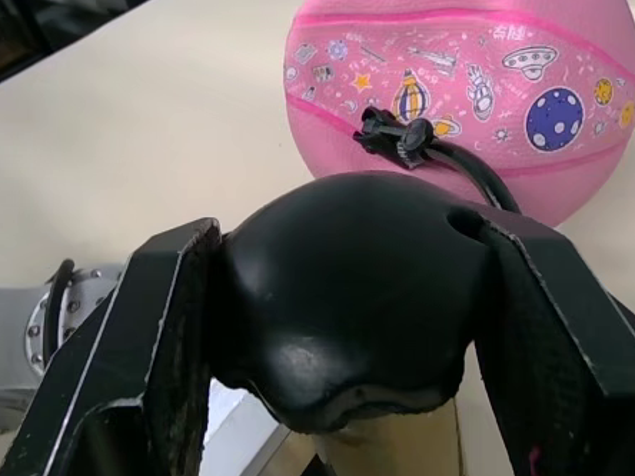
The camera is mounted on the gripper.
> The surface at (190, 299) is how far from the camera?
Approx. 7.6 cm.
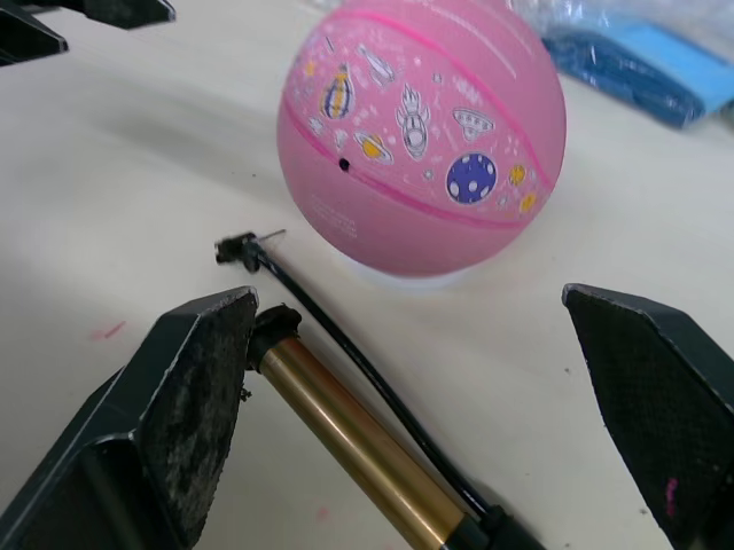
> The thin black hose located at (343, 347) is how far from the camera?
Approx. 26.8 cm.
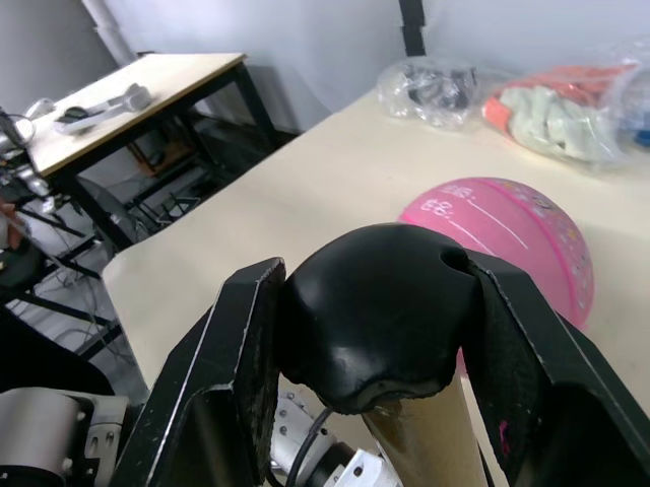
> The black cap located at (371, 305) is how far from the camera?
Approx. 7.5 cm.
